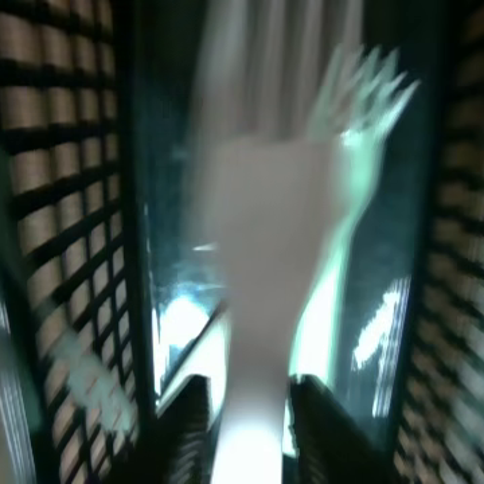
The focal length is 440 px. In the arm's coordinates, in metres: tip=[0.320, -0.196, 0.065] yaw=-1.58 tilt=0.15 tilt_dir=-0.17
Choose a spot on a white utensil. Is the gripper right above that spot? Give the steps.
White utensil: at (262, 214)
Where the gripper would land: (239, 290)
Gap right in the picture ≈ 0.008 m
Gap up in the picture ≈ 0.026 m
Picture right, in the arm's axes = (cos(yaw), sin(yaw)) = (cos(-1.58), sin(-1.58)) = (-0.009, -1.000)
Picture up, in the arm's axes = (-sin(yaw), cos(yaw)) = (1.000, -0.009)
Move = gap right × picture right + gap up × picture up = 0.008 × (-0.009, -1.000) + 0.026 × (1.000, -0.009) = (0.026, -0.008) m
Target = tip + move = (0.320, -0.196) + (0.026, -0.008) = (0.346, -0.204) m
Length of the move = √(0.026² + (-0.008)²) = 0.027 m
Lined up (within 0.02 m)? 0.027 ≥ 0.02, so no
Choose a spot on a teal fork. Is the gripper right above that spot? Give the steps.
Teal fork: at (358, 160)
Where the gripper would land: (239, 290)
Gap right in the picture ≈ 0.039 m
Gap up in the picture ≈ 0.043 m
Picture right, in the arm's axes = (cos(yaw), sin(yaw)) = (cos(-1.58), sin(-1.58)) = (-0.009, -1.000)
Picture up, in the arm's axes = (-sin(yaw), cos(yaw)) = (1.000, -0.009)
Move = gap right × picture right + gap up × picture up = 0.039 × (-0.009, -1.000) + 0.043 × (1.000, -0.009) = (0.043, -0.039) m
Target = tip + move = (0.320, -0.196) + (0.043, -0.039) = (0.363, -0.235) m
Length of the move = √(0.043² + (-0.039)²) = 0.058 m
Lined up (within 0.02 m)? 0.058 ≥ 0.02, so no
